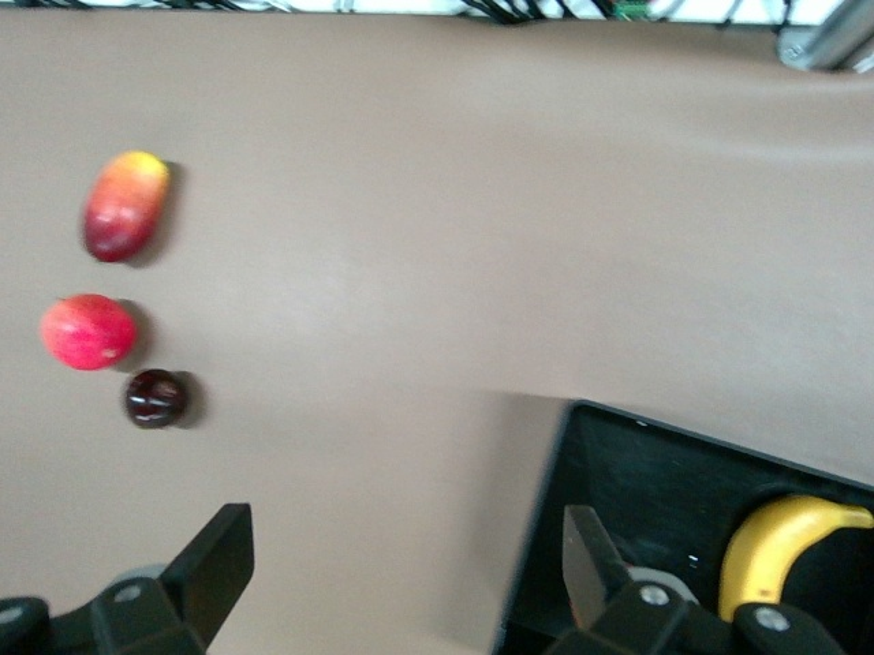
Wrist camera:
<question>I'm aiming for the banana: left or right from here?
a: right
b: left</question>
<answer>a</answer>
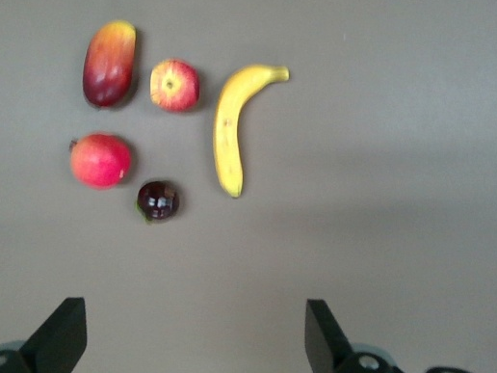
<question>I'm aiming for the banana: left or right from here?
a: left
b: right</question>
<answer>b</answer>
